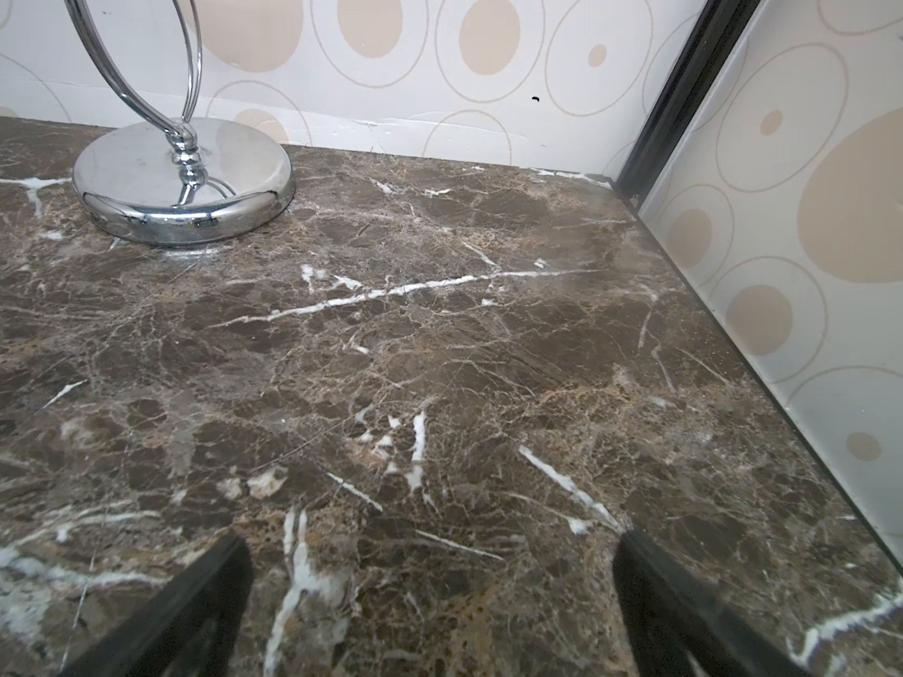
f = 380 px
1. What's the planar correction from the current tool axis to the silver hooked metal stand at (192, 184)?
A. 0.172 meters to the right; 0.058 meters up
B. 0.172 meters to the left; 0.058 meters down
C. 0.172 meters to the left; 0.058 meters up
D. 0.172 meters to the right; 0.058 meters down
C
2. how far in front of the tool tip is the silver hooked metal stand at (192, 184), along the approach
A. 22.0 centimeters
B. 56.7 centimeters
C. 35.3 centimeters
A
